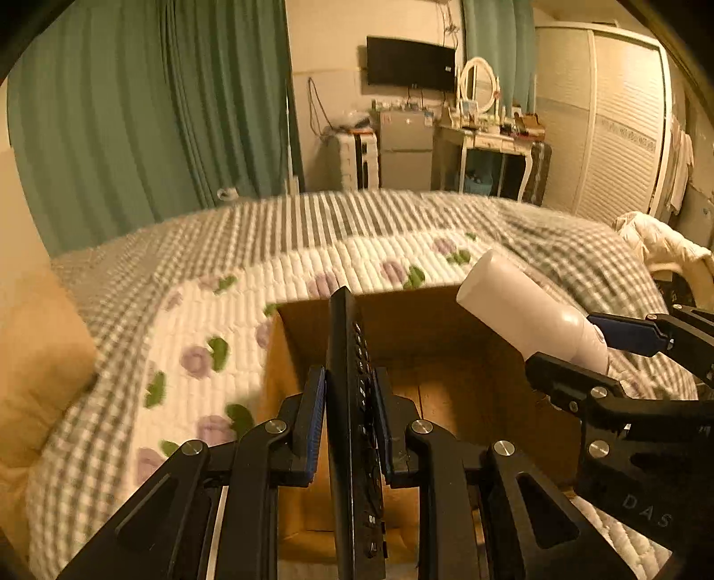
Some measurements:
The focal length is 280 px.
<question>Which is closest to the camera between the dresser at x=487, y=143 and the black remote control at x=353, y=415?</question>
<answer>the black remote control</answer>
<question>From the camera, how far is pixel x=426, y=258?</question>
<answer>~409 millimeters</answer>
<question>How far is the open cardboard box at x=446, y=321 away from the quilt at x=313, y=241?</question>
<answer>~275 millimeters</answer>
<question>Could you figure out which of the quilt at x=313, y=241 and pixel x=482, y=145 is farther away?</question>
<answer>pixel x=482, y=145</answer>
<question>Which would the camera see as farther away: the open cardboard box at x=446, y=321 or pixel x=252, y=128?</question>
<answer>pixel x=252, y=128</answer>
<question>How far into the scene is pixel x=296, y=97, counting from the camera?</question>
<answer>~1629 millimeters</answer>
